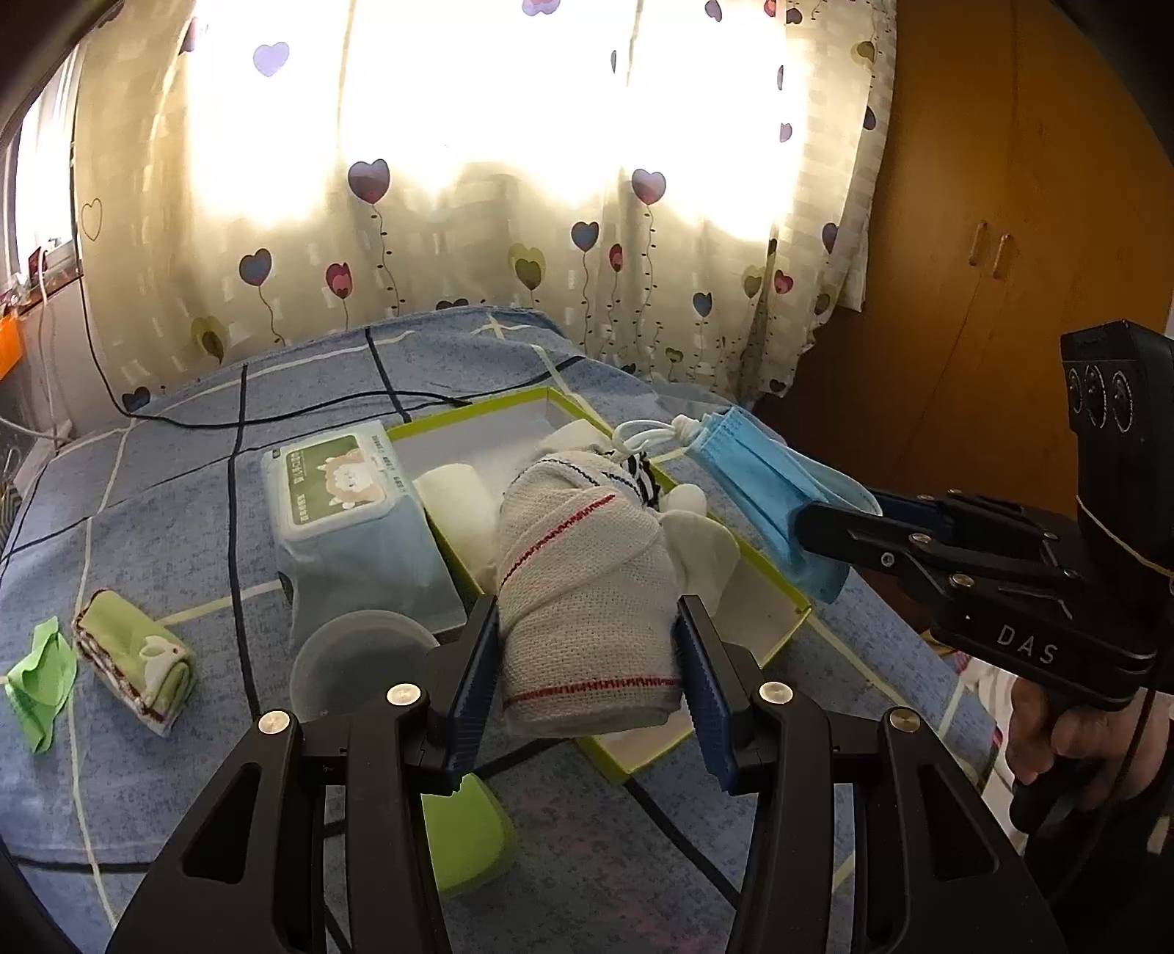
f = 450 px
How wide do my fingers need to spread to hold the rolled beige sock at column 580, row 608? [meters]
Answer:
I'd say 0.045 m.
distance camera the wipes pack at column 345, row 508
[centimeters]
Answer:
Somewhere near 20.3 cm.
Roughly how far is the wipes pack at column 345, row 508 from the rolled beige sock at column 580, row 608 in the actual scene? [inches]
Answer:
Around 6.3 in.
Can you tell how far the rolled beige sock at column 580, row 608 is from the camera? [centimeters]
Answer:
About 9.6 cm.
